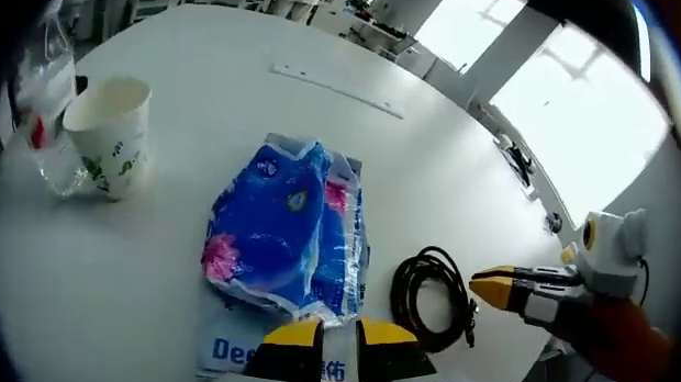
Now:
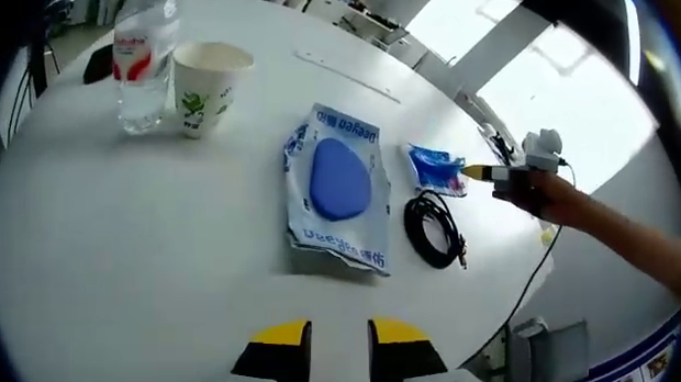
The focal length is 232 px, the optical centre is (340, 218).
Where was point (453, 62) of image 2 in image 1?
[464, 69]
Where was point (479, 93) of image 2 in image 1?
[492, 101]
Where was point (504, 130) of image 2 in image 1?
[520, 140]
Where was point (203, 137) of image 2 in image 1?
[124, 198]
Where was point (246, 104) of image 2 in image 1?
[182, 144]
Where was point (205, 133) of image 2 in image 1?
[125, 193]
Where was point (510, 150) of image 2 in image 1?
[527, 163]
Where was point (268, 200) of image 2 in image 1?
[184, 288]
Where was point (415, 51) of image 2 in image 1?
[425, 59]
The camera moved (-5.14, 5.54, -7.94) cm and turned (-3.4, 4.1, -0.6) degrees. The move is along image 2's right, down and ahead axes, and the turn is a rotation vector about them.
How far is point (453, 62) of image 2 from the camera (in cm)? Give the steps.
Same point in image 1: (464, 69)
Lens distortion: too large to triangulate
Estimated depth ≈ 248.8 cm
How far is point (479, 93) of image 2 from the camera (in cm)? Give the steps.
Same point in image 1: (492, 101)
Lens distortion: too large to triangulate
Estimated depth ≈ 224.1 cm
